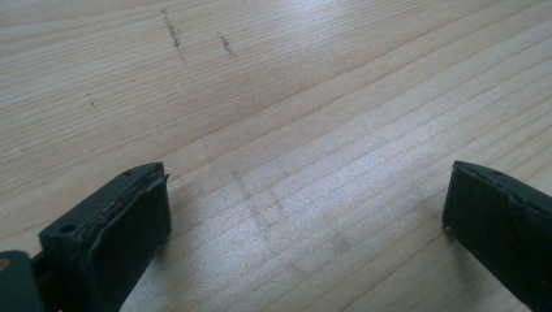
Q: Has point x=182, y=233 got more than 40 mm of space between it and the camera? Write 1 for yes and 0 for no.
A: 1
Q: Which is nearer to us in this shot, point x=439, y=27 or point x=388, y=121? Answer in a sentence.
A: Looking at point x=439, y=27 and point x=388, y=121, the camera sits closer to point x=388, y=121.
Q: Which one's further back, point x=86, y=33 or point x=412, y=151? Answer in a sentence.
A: Out of point x=86, y=33 and point x=412, y=151, the one further from the camera is point x=86, y=33.
